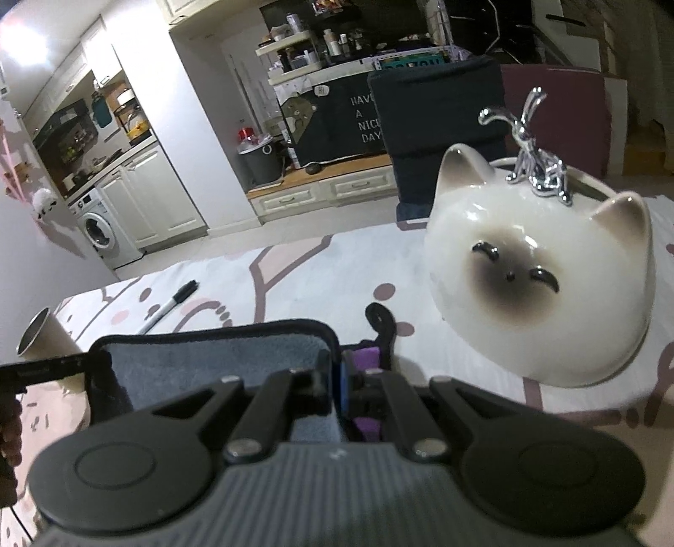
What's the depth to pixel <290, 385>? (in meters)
0.090 meters.
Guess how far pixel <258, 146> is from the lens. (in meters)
1.782 meters.
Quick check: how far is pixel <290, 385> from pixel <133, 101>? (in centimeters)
244.3 centimeters.
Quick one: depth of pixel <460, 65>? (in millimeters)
633 millimeters.
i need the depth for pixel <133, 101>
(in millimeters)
1562 millimeters.
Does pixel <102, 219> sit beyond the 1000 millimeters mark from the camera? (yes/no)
Yes.
